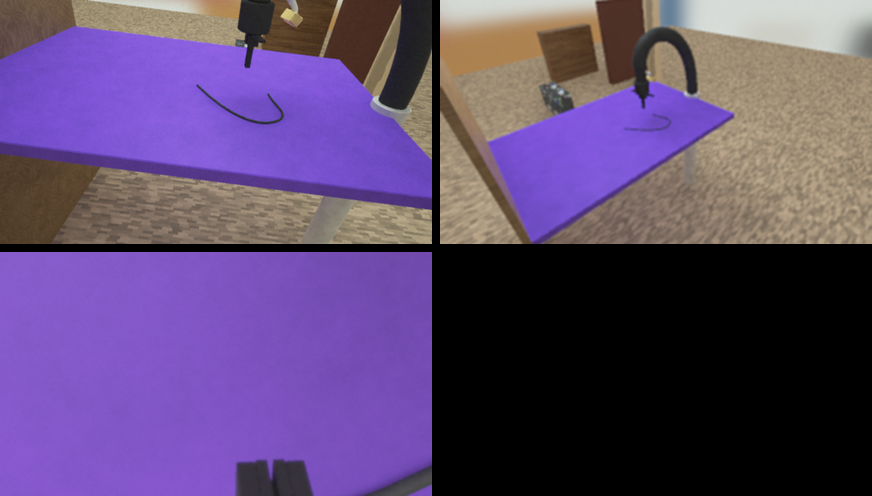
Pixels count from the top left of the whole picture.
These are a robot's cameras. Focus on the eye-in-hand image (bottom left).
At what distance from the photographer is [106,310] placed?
19.3 cm

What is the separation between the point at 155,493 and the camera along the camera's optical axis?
22.8cm

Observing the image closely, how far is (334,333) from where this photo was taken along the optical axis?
0.200 meters

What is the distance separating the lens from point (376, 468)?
0.746 ft

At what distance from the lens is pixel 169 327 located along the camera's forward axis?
197 millimetres

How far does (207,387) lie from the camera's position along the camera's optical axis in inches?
8.18

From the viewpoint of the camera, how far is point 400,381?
21.0 centimetres

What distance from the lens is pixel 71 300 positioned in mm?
190

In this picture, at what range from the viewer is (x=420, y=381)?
0.210 m

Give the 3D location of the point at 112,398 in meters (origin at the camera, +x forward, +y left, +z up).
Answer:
(0.208, 0.034, -0.008)

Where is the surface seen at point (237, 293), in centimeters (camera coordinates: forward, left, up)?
(19.2, -0.6, 2.4)

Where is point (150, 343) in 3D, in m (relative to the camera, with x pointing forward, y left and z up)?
(0.199, 0.020, 0.009)
